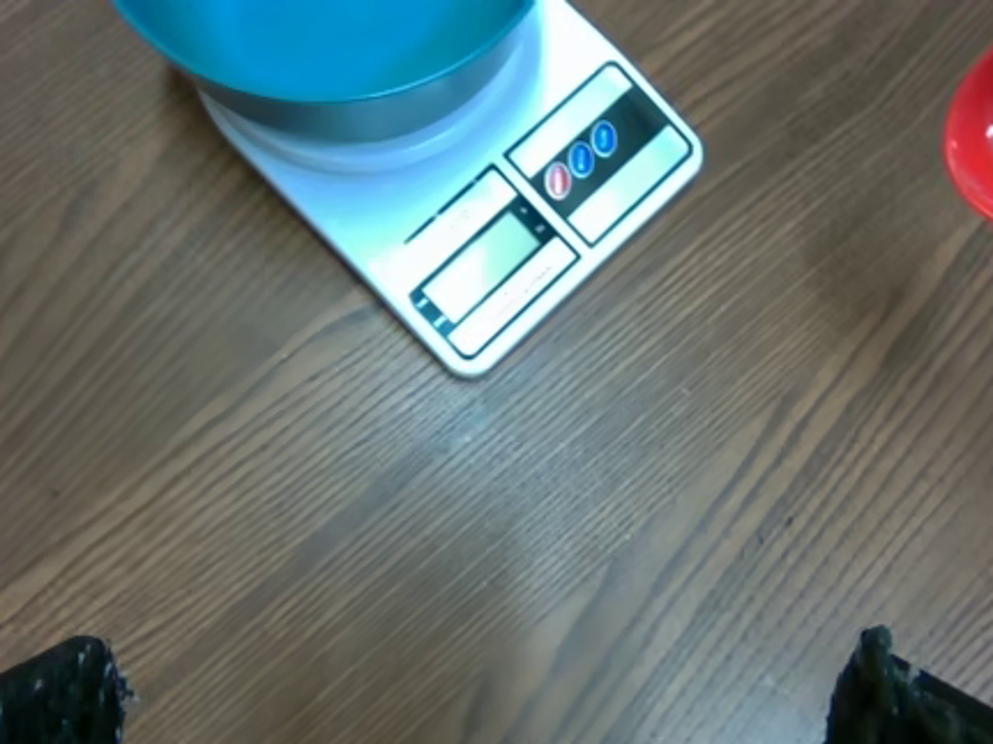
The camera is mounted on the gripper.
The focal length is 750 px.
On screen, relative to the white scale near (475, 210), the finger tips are lower.
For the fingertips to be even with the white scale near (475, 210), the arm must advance 25.3 cm.
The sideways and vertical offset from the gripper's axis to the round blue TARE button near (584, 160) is 4.2 cm to the right and 2.9 cm up.
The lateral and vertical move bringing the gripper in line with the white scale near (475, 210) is 0.4 cm to the left and 1.0 cm up.
